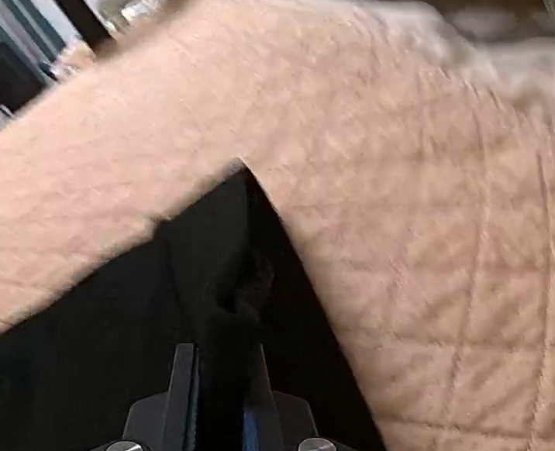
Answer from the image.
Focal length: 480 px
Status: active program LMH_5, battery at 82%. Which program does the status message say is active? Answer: The active program is LMH_5.
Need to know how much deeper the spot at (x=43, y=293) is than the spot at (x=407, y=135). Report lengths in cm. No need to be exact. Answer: The spot at (x=43, y=293) sits deeper in the scene than the spot at (x=407, y=135), by 6 centimetres.
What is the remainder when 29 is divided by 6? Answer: The remainder is 5.
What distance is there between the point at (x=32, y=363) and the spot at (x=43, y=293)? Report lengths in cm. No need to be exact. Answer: As the crow flies, the point at (x=32, y=363) to the spot at (x=43, y=293) is 7 centimetres.
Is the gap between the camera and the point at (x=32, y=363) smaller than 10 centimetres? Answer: no
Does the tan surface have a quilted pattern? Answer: Yes, it does.
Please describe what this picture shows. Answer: A gripper is holding or touching a piece of black fabric that lies on a tan quilted surface.
